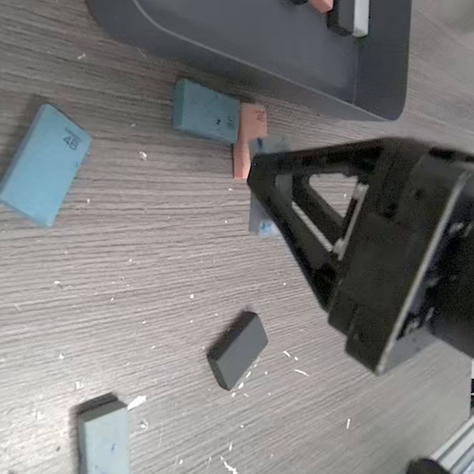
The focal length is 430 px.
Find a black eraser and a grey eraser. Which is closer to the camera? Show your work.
Black eraser: pixel (237, 351), depth ≈ 27.5 cm
Grey eraser: pixel (106, 453), depth ≈ 21.4 cm
Compare the depths: 21.4 < 27.5
Closer to the camera: grey eraser
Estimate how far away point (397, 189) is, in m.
0.131
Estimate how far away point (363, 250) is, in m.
0.136
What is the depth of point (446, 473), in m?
0.087
